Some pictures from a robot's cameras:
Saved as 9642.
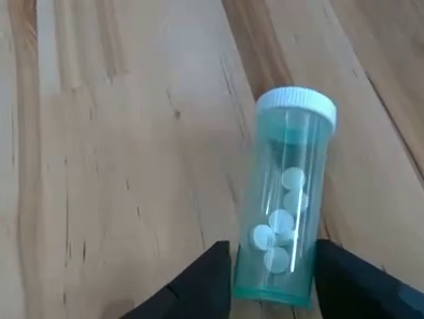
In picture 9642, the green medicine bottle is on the right.
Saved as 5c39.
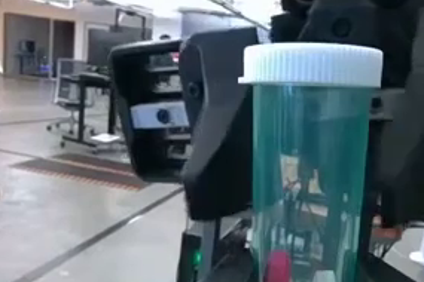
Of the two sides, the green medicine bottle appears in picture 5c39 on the right.
